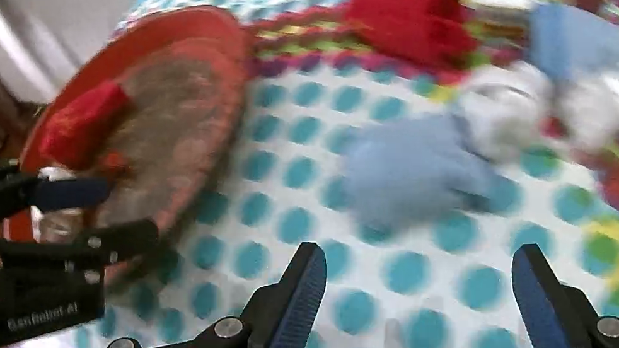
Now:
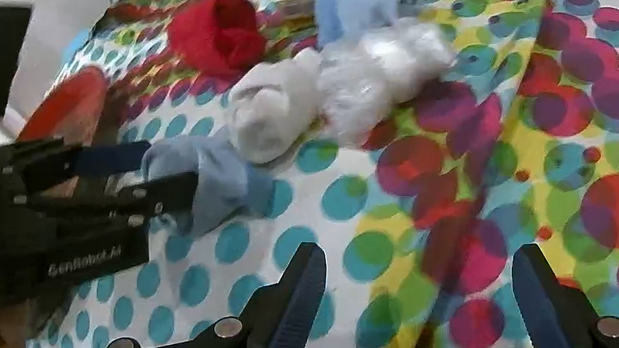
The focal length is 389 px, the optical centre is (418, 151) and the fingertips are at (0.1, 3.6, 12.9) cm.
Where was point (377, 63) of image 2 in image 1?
[616, 100]
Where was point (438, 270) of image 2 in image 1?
out of view
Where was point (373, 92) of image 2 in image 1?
[610, 123]
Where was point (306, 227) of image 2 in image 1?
[541, 226]
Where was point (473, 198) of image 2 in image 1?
out of view
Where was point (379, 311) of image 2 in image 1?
out of view
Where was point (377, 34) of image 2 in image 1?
[615, 74]
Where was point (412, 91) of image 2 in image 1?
out of view
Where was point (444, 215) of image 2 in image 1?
out of view
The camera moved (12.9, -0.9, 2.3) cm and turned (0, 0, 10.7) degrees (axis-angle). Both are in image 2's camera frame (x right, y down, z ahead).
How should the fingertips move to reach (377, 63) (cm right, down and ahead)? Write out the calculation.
Match in image 1: (616, 100)
Lens distortion: too large to triangulate
Estimated depth ≈ 18.1 cm
Right of the camera = (x − centre x) × depth ÷ focal length = (377 − 418) × 18.1 ÷ 389 = -1.9 cm
Down from the camera = (y − centre y) × depth ÷ focal length = (63 − 151) × 18.1 ÷ 389 = -4.1 cm
From the fingertips = (right, down, depth) − fingertips = (-1.9, -4.1, 18.1) − (0.1, 3.6, 12.9) = (-2.0, -7.7, 5.2) cm
Between the fingers? no
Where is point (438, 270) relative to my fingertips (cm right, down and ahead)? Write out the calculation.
Match in image 1: out of view, so can't triangulate
Estimated depth ≈ 14.3 cm
Right of the camera = (x − centre x) × depth ÷ focal length = (438 − 418) × 14.3 ÷ 389 = 0.7 cm
Down from the camera = (y − centre y) × depth ÷ focal length = (270 − 151) × 14.3 ÷ 389 = 4.4 cm
From the fingertips = (right, down, depth) − fingertips = (0.7, 4.4, 14.3) − (0.1, 3.6, 12.9) = (0.6, 0.8, 1.4) cm
Between the fingers? maybe
